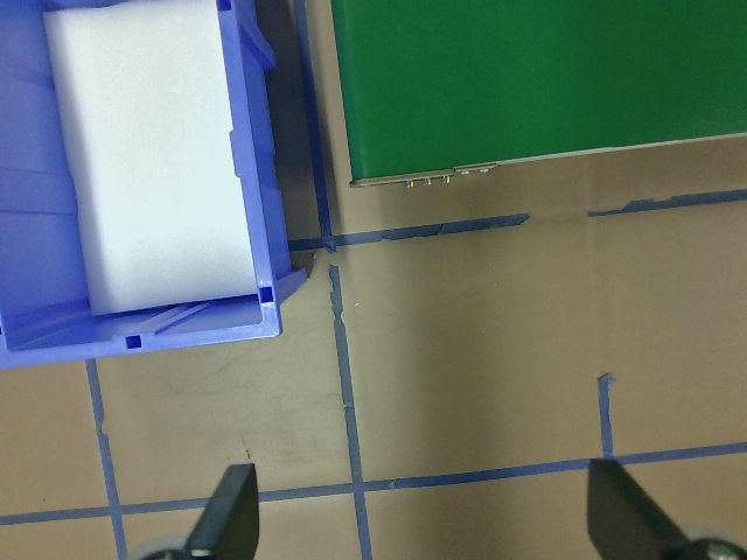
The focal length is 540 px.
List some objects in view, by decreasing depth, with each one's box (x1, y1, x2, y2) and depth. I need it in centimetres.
- white foam sheet: [46, 0, 257, 314], 45.0 cm
- blue plastic bin: [0, 0, 306, 369], 41.5 cm
- green board: [333, 0, 747, 180], 41.1 cm

